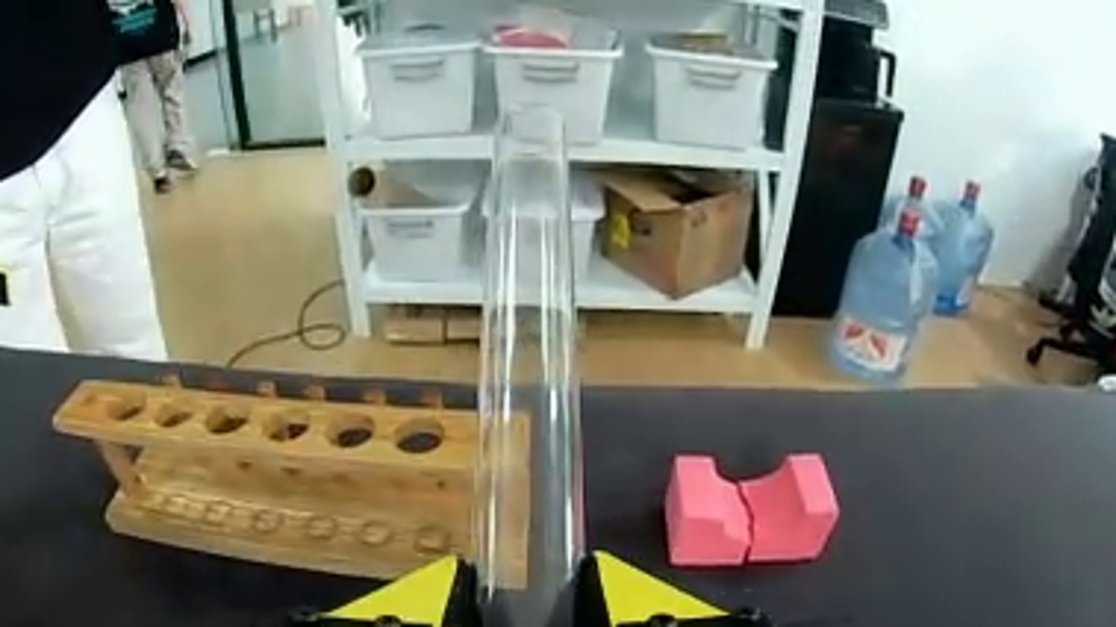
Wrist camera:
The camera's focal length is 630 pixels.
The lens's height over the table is 10.3 inches.
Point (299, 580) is 0.0 inches above the table.
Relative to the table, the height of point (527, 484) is 6.8 inches.
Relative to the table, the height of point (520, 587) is 6.4 inches.
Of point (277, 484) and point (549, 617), point (277, 484) is lower.
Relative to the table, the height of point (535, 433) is 7.0 inches.
